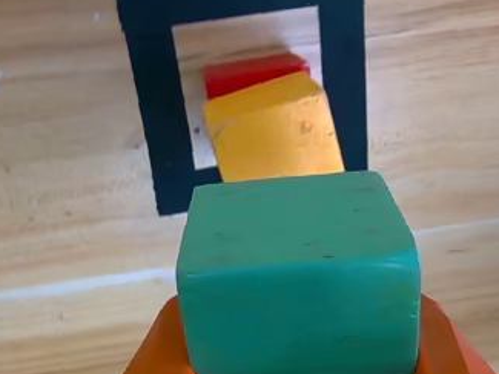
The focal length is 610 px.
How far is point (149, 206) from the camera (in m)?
0.286
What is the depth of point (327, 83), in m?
0.270
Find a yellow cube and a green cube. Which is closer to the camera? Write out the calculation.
Yellow cube: pixel (277, 137), depth ~ 19.8 cm
Green cube: pixel (300, 305), depth ~ 10.6 cm
Depths: 10.6 < 19.8
Closer to the camera: green cube
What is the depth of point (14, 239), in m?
0.286
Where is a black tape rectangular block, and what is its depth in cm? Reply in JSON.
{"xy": [146, 91], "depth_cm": 26.2}
